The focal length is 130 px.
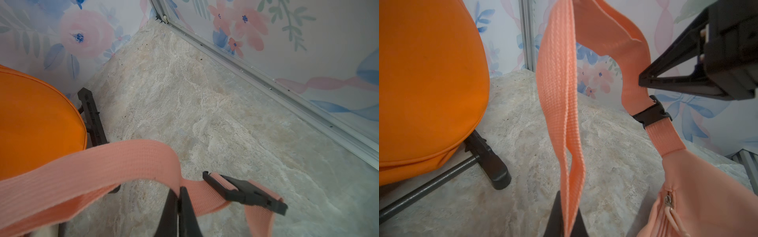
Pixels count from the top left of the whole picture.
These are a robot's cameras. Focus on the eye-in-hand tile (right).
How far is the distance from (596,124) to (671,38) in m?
0.25

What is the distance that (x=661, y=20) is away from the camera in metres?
0.31

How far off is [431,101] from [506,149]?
133 millimetres

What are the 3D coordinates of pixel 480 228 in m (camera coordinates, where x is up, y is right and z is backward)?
(-0.129, -0.110, -0.170)

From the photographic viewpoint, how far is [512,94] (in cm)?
40.9

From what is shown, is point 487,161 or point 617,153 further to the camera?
point 617,153

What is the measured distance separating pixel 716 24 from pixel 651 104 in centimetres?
10.4

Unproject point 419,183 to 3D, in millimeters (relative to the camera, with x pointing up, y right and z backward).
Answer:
(-89, -223, -202)

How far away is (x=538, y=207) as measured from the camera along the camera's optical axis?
193 mm

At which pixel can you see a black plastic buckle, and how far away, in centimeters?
(651,113), 19.5 centimeters

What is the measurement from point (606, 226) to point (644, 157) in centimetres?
15.8

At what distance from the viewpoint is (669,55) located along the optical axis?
0.14m

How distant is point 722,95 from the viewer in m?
0.11

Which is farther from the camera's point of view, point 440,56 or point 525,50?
point 525,50

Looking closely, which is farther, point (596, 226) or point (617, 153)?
point (617, 153)

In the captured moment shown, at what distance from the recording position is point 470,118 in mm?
201

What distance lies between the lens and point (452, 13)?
17.4cm

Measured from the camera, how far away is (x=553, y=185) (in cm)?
21.7
